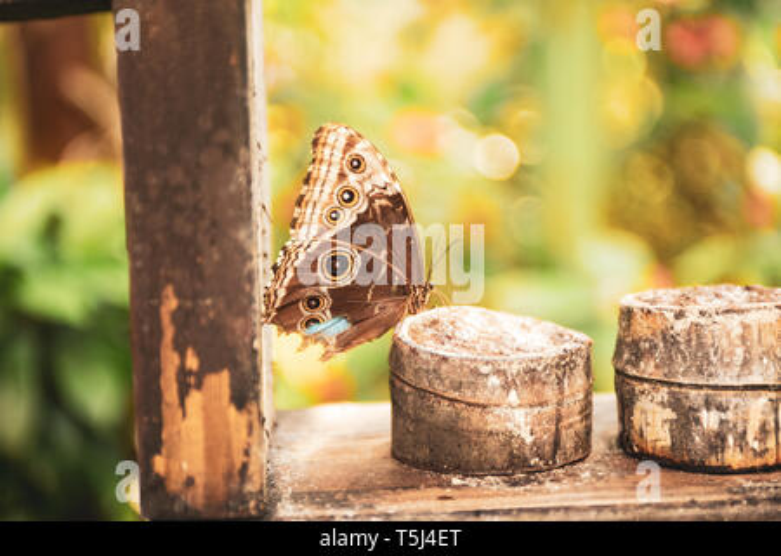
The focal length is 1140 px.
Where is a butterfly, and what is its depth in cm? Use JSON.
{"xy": [347, 249], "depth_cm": 42.5}
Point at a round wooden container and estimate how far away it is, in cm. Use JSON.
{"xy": [488, 393], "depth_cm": 38.4}
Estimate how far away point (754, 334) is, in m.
0.38
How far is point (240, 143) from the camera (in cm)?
36.2
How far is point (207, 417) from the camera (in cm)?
36.4
